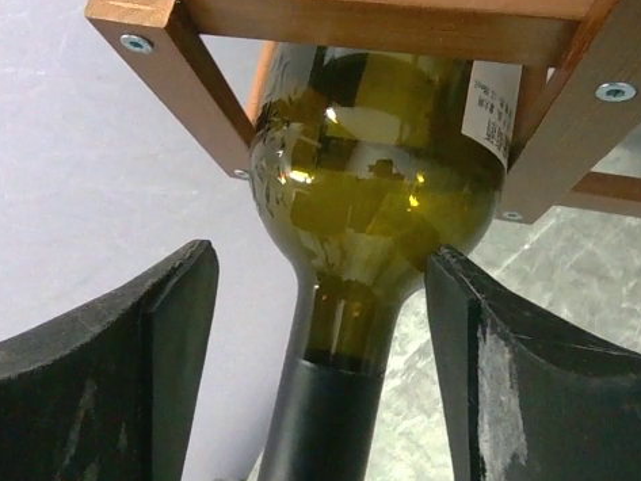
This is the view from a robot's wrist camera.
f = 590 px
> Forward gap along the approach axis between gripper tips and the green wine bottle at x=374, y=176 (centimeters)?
1.5 centimeters forward.
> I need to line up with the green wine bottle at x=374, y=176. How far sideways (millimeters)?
Around 13 millimeters to the right.
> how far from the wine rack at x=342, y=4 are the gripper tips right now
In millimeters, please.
63 millimeters in a straight line.
